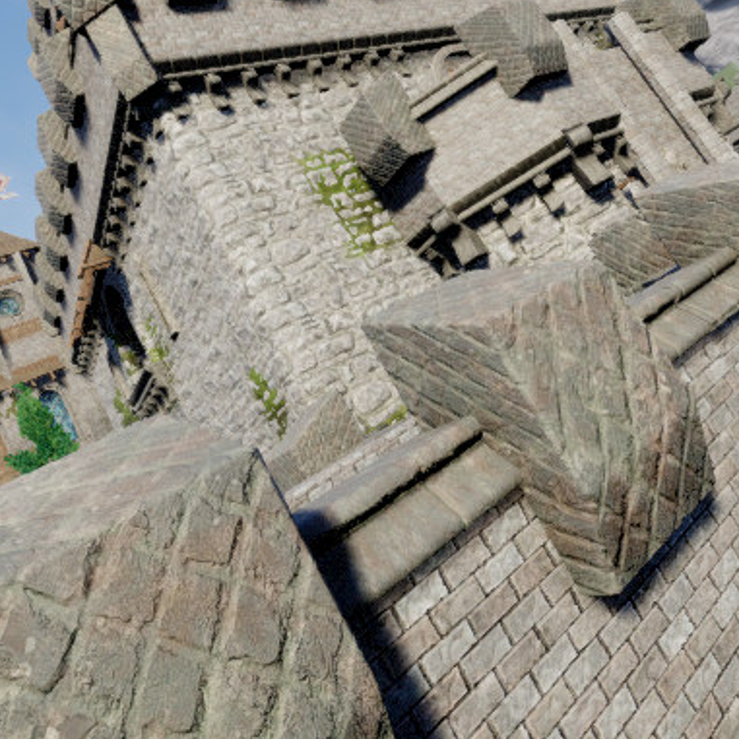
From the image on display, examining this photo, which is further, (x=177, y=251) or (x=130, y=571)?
(x=177, y=251)

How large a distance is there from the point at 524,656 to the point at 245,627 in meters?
1.90

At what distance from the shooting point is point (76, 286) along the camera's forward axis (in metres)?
23.2

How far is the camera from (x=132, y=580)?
2.57m

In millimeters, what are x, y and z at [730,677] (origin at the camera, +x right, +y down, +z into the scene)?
(2374, 1990, 4519)

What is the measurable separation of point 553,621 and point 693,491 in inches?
54.0

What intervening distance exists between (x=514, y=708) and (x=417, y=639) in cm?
69

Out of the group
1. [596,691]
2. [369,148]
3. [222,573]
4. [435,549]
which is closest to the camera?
[222,573]

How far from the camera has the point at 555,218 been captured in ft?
44.7

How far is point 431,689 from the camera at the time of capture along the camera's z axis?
356cm

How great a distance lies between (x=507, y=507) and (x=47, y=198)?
20517mm

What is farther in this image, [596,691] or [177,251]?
[177,251]

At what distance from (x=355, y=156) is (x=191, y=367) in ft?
25.4

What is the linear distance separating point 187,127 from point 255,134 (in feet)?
5.18

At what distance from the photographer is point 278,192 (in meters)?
13.8

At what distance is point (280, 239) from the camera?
1340cm

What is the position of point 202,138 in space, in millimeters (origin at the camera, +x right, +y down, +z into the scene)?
(-3779, -5238, 13289)

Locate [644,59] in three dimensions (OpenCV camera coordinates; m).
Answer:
(7.26, -8.24, 15.66)

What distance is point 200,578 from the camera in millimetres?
2691

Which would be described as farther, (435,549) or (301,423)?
(301,423)

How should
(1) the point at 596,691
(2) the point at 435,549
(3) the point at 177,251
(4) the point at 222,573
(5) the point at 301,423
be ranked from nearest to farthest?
(4) the point at 222,573, (2) the point at 435,549, (1) the point at 596,691, (5) the point at 301,423, (3) the point at 177,251

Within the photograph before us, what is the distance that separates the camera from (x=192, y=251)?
14.4 meters

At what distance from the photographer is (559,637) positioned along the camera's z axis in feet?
13.2
